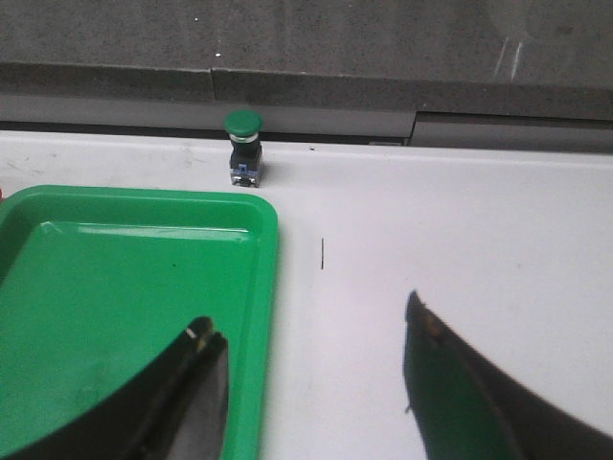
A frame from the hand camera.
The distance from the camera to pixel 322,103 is 20.4 in.
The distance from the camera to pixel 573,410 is 14.1 in.
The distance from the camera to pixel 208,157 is 21.3 in.
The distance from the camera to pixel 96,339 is 15.1 in.
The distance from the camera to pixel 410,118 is 21.4 in.
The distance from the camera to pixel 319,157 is 21.6 in.
